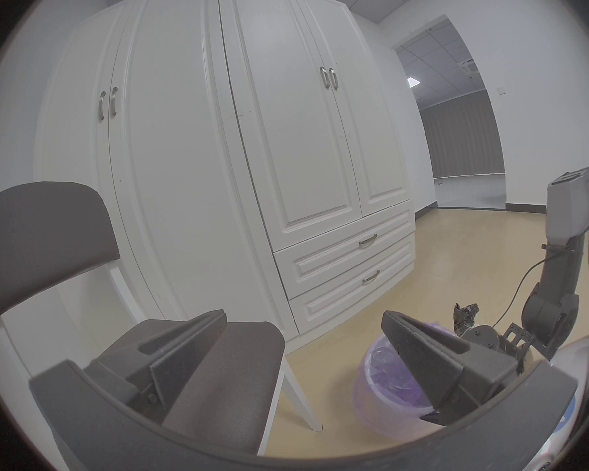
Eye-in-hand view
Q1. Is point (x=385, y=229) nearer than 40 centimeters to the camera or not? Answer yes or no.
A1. no

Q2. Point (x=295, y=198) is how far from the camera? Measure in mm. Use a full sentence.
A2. Point (x=295, y=198) lies at roughly 553 millimeters from the camera.

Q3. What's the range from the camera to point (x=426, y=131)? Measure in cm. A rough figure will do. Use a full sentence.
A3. In camera coordinates, point (x=426, y=131) has a depth of 481 centimeters.

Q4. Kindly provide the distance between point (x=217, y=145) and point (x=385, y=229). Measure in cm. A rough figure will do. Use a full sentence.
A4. Point (x=385, y=229) lies at a distance from point (x=217, y=145) of about 75 centimeters.

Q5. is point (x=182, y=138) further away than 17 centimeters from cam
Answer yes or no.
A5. yes

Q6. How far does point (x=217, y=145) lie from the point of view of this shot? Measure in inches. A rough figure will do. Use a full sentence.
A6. Relative to the camera, point (x=217, y=145) sits at a depth of 17 inches.

